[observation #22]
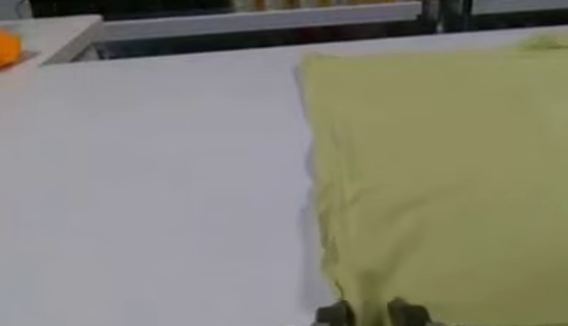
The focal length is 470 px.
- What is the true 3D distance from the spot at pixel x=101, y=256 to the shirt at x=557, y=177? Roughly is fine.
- about 297 mm
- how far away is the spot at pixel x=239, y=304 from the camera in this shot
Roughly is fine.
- about 245 mm
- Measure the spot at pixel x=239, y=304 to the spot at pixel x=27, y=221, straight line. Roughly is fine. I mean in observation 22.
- about 174 mm
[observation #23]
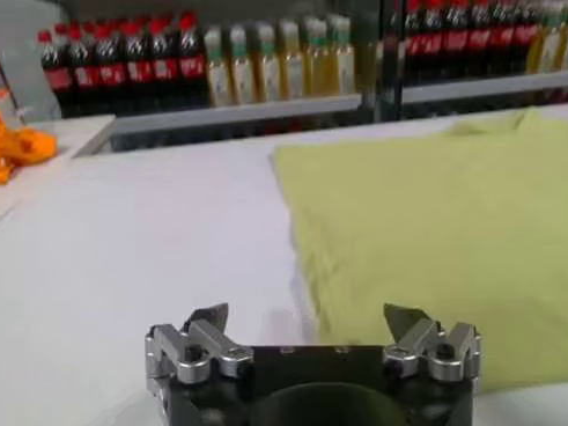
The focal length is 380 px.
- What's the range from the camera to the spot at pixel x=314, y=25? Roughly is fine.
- about 1053 mm
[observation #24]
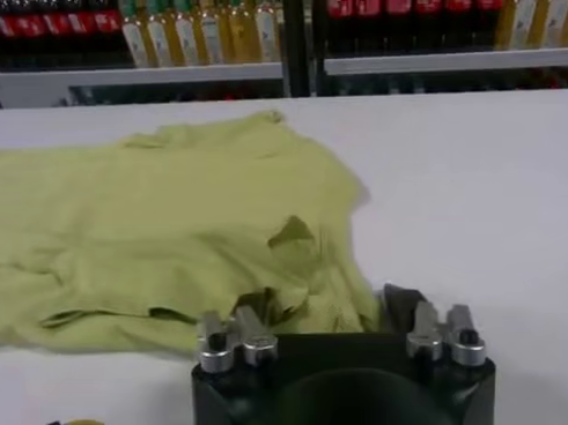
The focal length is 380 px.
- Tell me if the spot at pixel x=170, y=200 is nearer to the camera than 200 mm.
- nope
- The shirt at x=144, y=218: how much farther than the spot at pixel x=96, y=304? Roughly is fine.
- about 88 mm
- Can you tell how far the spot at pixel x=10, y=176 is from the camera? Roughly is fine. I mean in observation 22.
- about 392 mm
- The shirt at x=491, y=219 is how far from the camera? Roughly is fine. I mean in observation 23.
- about 367 mm
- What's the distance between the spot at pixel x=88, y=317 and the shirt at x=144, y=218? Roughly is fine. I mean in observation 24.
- about 109 mm
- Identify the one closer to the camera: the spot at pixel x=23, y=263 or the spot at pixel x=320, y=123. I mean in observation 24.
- the spot at pixel x=23, y=263
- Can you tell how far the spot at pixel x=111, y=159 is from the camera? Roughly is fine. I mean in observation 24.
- about 436 mm
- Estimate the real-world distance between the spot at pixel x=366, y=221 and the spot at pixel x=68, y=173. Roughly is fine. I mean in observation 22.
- about 241 mm
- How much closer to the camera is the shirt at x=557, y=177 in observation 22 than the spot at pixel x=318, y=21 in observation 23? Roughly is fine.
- 766 mm
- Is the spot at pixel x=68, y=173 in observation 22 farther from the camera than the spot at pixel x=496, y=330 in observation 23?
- yep
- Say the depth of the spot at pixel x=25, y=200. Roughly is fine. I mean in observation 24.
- about 387 mm
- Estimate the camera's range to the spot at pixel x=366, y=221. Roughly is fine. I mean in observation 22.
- about 279 mm
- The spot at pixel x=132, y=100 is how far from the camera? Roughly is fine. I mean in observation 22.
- about 507 mm
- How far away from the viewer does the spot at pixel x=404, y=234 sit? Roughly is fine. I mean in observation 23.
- about 355 mm
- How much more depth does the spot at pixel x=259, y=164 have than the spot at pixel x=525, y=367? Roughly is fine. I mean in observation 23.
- about 303 mm
